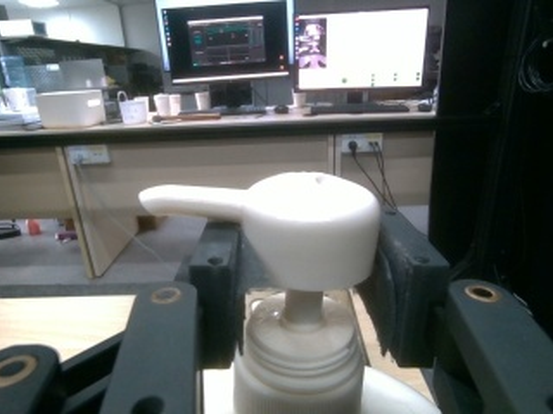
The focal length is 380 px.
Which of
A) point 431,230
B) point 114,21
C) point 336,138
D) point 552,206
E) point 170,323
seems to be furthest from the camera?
point 114,21

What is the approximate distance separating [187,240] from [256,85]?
1002 millimetres

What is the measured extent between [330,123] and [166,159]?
825 mm

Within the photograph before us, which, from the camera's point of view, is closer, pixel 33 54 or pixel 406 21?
pixel 406 21

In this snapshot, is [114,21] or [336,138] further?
[114,21]

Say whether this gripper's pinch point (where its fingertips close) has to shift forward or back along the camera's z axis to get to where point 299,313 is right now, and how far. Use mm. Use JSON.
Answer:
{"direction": "back", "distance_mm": 22}

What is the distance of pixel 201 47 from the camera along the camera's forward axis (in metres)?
1.87

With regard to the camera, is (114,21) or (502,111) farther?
(114,21)

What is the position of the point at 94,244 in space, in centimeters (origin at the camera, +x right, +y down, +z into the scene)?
(-91.0, 18.6, 185.1)

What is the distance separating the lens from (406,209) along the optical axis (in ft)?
5.69

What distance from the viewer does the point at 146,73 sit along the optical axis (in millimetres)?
3817

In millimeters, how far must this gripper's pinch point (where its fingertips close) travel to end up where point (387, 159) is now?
1622

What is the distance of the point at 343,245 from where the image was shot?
80 mm

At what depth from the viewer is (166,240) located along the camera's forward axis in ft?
7.49

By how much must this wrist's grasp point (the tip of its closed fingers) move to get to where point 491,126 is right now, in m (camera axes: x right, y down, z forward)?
(0.654, -0.253, 1.047)

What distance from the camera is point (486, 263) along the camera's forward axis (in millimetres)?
1269

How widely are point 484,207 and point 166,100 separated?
1502mm

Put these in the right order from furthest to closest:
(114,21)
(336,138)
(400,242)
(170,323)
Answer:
(114,21)
(336,138)
(400,242)
(170,323)

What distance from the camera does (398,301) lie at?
3.11 inches

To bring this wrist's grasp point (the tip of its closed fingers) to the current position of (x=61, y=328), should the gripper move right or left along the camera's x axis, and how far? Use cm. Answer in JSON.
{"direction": "left", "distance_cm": 30.8}

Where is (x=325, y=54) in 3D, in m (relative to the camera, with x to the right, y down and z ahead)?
(0.238, -0.741, 1.820)

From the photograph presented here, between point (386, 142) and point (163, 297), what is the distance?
65.10 inches

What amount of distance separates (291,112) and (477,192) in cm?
89.5

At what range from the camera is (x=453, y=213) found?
4.376ft

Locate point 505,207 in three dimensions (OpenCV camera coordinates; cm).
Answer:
(73.4, 0.3, 121.2)

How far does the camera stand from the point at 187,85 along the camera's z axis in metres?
1.96

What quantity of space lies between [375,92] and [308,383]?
195.9 centimetres
